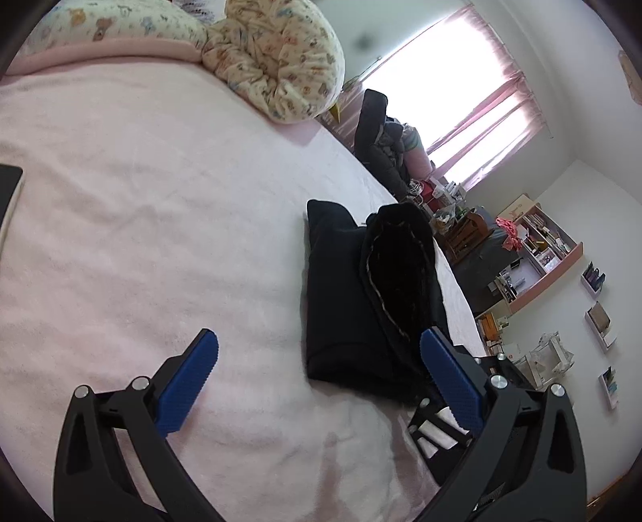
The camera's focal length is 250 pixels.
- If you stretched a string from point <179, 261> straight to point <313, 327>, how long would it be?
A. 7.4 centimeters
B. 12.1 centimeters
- B
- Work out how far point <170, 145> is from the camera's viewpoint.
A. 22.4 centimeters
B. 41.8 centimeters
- A
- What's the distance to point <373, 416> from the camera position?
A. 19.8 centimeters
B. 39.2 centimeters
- A
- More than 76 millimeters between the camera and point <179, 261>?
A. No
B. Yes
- B
